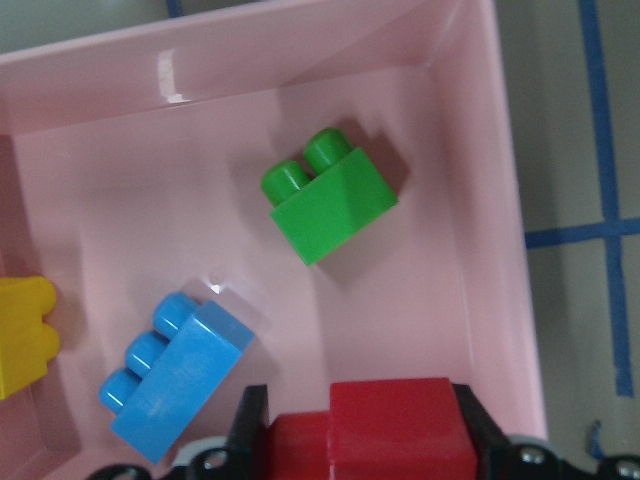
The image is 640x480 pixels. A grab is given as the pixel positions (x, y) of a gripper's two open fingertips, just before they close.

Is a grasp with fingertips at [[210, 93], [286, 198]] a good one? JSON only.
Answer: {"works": false, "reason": "finger_hits_object"}

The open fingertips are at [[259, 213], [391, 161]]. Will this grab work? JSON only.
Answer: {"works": true}

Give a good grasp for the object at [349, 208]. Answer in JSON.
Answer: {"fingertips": [[285, 143], [359, 248]]}

